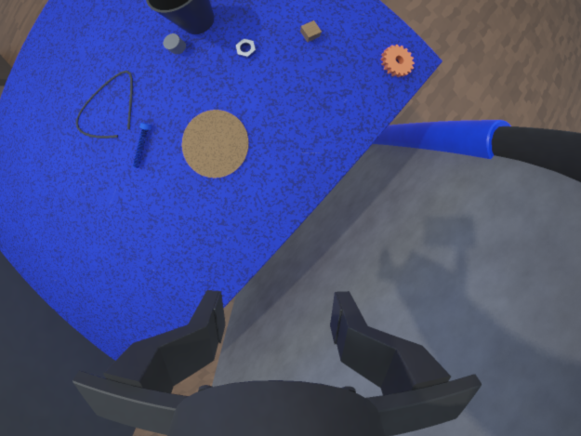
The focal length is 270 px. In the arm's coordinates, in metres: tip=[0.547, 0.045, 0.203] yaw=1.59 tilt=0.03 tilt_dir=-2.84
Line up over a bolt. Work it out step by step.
Bolt: at (141, 143)
Spot straight below the gripper: (280, 190)
Gap right in the image ≈ -0.218 m
Gap up in the image ≈ 0.080 m
Image right, in the arm's axes = (cos(yaw), sin(yaw)) = (cos(1.59), sin(1.59)) = (-0.019, 1.000)
Image up, in the arm's axes = (-sin(yaw), cos(yaw)) = (-1.000, -0.019)
Move = gap right × image right + gap up × image up = -0.218 × (-0.019, 1.000) + 0.080 × (-1.000, -0.019) = (-0.076, -0.220) m
New position = tip + move = (0.547, 0.045) + (-0.076, -0.220) = (0.471, -0.175) m
Length of the move = √((-0.076)² + (-0.220)²) = 0.233 m
Lined up before the move (within 0.02 m)? 0.233 ≥ 0.02, so no
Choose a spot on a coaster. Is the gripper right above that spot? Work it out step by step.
Coaster: at (215, 143)
Spot straight below the gripper: (280, 190)
Gap right in the image ≈ -0.098 m
Gap up in the image ≈ 0.072 m
Image right, in the arm's axes = (cos(yaw), sin(yaw)) = (cos(1.59), sin(1.59)) = (-0.019, 1.000)
Image up, in the arm's axes = (-sin(yaw), cos(yaw)) = (-1.000, -0.019)
Move = gap right × image right + gap up × image up = -0.098 × (-0.019, 1.000) + 0.072 × (-1.000, -0.019) = (-0.070, -0.099) m
New position = tip + move = (0.547, 0.045) + (-0.070, -0.099) = (0.477, -0.054) m
Length of the move = √((-0.070)² + (-0.099)²) = 0.121 m
Lined up (within 0.02 m)? 0.121 ≥ 0.02, so no
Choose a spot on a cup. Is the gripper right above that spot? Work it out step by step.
Cup: at (186, 15)
Spot straight below the gripper: (280, 190)
Gap right in the image ≈ -0.117 m
Gap up in the image ≈ 0.244 m
Image right, in the arm's axes = (cos(yaw), sin(yaw)) = (cos(1.59), sin(1.59)) = (-0.019, 1.000)
Image up, in the arm's axes = (-sin(yaw), cos(yaw)) = (-1.000, -0.019)
Move = gap right × image right + gap up × image up = -0.117 × (-0.019, 1.000) + 0.244 × (-1.000, -0.019) = (-0.242, -0.122) m
New position = tip + move = (0.547, 0.045) + (-0.242, -0.122) = (0.305, -0.077) m
Length of the move = √((-0.242)² + (-0.122)²) = 0.271 m
Lined up (within 0.02 m)? 0.271 ≥ 0.02, so no
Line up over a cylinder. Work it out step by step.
Cylinder: at (174, 44)
Spot straight below the gripper: (280, 190)
Gap right in the image ≈ -0.155 m
Gap up in the image ≈ 0.227 m
Image right, in the arm's axes = (cos(yaw), sin(yaw)) = (cos(1.59), sin(1.59)) = (-0.019, 1.000)
Image up, in the arm's axes = (-sin(yaw), cos(yaw)) = (-1.000, -0.019)
Move = gap right × image right + gap up × image up = -0.155 × (-0.019, 1.000) + 0.227 × (-1.000, -0.019) = (-0.224, -0.159) m
New position = tip + move = (0.547, 0.045) + (-0.224, -0.159) = (0.323, -0.114) m
Length of the move = √((-0.224)² + (-0.159)²) = 0.275 m
Lined up before the move (within 0.02 m)? 0.275 ≥ 0.02, so no
